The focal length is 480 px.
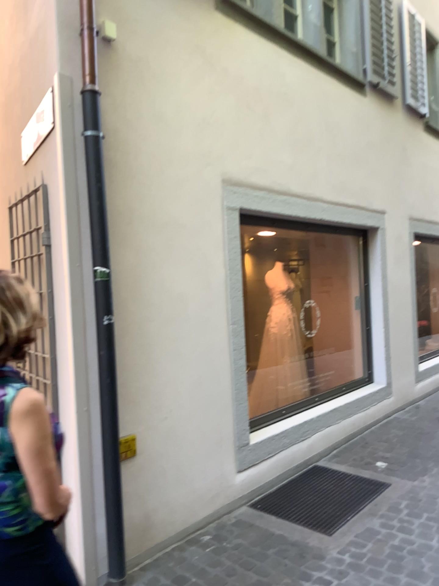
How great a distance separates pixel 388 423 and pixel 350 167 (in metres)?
2.58

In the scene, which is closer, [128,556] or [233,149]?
[128,556]

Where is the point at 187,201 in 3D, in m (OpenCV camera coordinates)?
(-0.21, -0.57, 3.06)

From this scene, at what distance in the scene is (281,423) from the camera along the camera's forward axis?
3902 millimetres

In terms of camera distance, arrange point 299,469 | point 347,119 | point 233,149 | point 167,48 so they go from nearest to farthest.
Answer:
point 167,48 < point 233,149 < point 299,469 < point 347,119

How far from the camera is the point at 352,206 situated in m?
4.61

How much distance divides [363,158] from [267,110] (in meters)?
1.55

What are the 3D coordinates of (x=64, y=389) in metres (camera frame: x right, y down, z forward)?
(-0.84, 0.53, 2.60)

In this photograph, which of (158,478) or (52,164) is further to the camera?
(158,478)

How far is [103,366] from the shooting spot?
2432 millimetres

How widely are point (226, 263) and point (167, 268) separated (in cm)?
57

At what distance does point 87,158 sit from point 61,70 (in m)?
0.47

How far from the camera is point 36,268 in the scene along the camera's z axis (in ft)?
10.2

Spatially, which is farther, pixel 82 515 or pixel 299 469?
pixel 299 469

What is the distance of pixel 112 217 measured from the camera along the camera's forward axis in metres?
2.62

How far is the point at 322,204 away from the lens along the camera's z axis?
14.0 ft

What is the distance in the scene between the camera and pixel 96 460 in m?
2.45

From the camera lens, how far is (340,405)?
4504mm

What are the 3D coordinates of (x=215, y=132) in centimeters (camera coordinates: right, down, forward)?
(-4, -107, 326)

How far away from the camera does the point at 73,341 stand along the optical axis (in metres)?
2.44

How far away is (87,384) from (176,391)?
0.65m

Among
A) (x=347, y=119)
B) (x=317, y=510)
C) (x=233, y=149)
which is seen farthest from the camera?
(x=347, y=119)

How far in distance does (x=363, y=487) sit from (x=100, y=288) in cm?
241
